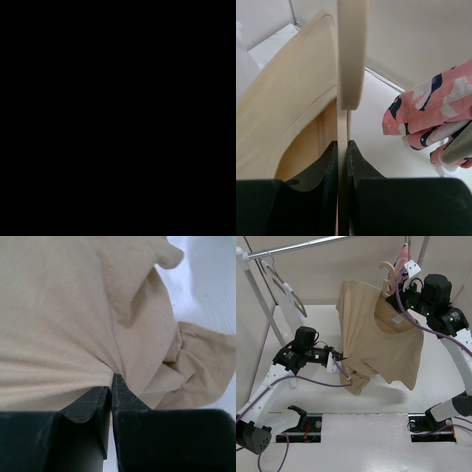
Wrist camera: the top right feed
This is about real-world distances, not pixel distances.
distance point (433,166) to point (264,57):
71.4 centimetres.
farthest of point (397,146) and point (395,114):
Point (397,146).
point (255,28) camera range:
74.8 centimetres.
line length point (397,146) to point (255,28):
69.2 centimetres.
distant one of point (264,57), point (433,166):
Point (264,57).
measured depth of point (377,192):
3.2 centimetres.
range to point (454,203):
3.1 centimetres.
